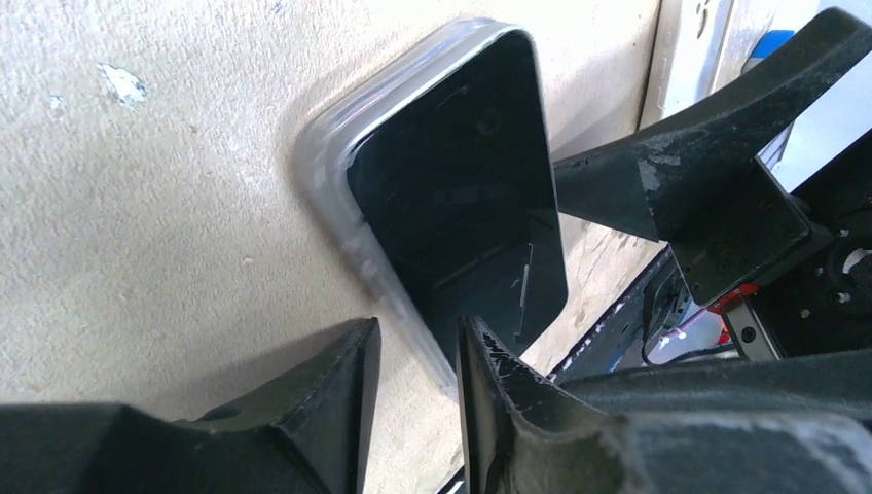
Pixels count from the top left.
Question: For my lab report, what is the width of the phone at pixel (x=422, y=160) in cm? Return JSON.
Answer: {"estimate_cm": 7.4}

